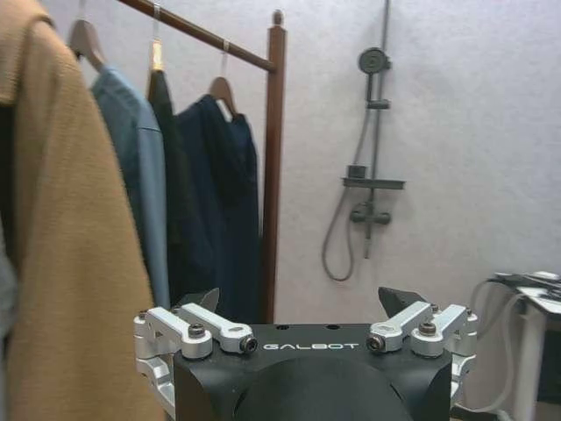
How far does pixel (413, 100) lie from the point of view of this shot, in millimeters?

approximately 1615 millimeters

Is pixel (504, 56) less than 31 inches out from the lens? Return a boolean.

false

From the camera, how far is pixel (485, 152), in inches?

approximately 61.1 inches

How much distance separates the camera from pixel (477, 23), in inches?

approximately 59.9 inches

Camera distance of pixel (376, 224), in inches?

approximately 66.9 inches

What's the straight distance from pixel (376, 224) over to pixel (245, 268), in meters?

approximately 0.948 meters

